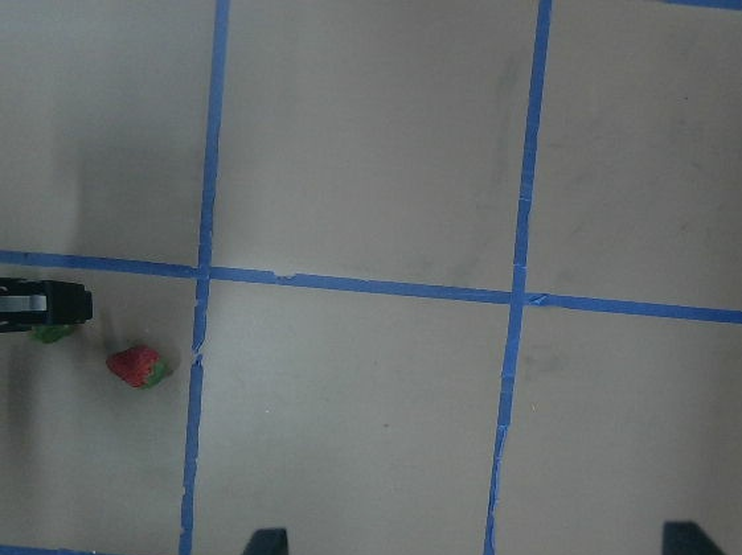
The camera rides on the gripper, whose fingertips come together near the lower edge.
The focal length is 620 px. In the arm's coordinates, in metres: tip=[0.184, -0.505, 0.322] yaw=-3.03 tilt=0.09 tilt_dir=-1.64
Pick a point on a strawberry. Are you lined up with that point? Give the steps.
Strawberry: at (139, 364)
Going straight down, the gripper lands at: (439, 388)
Offset right in the picture ~ -0.220 m
Offset up in the picture ~ 0.026 m
Picture right, in the arm's axes = (cos(yaw), sin(yaw)) = (cos(-3.03), sin(-3.03)) = (-0.994, -0.111)
Picture up, in the arm's axes = (-sin(yaw), cos(yaw)) = (0.111, -0.994)
Move = offset right * picture right + offset up * picture up = -0.220 * (-0.994, -0.111) + 0.026 * (0.111, -0.994) = (0.222, -0.001) m
Target = tip + move = (0.184, -0.505) + (0.222, -0.001) = (0.406, -0.506) m
Distance to move = sqrt(0.222**2 + (-0.001)**2) = 0.222 m
Lined up (within 0.02 m)? 0.222 >= 0.02, so no
